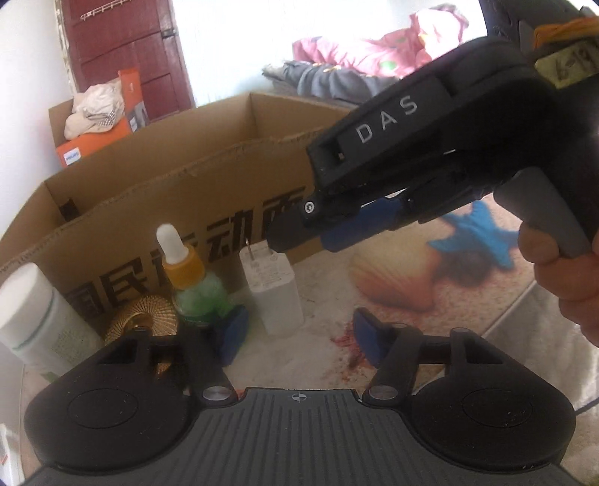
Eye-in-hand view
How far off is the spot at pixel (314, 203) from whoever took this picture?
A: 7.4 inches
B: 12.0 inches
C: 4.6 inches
C: 4.6 inches
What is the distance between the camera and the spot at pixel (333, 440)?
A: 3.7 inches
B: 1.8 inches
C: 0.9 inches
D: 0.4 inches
B: 1.8 inches
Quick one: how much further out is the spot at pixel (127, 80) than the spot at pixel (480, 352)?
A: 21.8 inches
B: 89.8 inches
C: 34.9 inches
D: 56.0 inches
C: 34.9 inches
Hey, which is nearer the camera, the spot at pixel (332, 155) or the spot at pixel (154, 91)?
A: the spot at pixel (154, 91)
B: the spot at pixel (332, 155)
B: the spot at pixel (332, 155)
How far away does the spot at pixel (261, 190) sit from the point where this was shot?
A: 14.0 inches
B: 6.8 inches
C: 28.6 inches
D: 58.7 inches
B: 6.8 inches
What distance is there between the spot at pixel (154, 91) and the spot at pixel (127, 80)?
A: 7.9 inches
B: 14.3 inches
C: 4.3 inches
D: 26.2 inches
D: 26.2 inches
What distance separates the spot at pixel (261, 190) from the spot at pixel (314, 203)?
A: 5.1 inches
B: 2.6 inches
B: 2.6 inches
